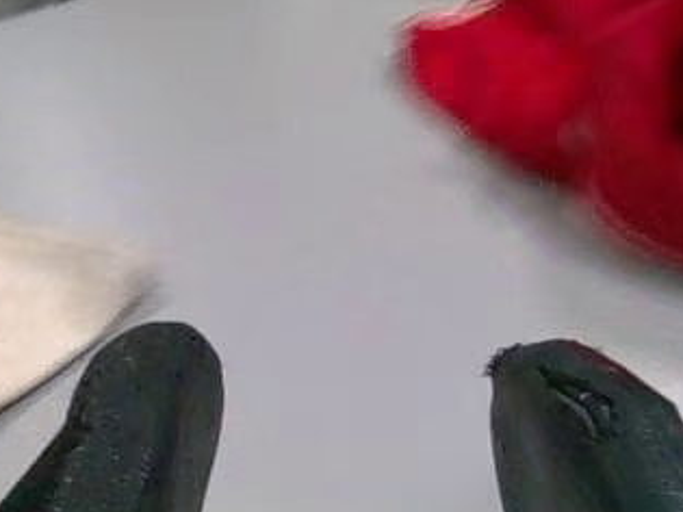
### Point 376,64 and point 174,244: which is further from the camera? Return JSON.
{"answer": "point 376,64"}

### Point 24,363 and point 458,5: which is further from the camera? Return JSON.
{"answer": "point 458,5"}

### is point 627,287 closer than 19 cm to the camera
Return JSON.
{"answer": false}

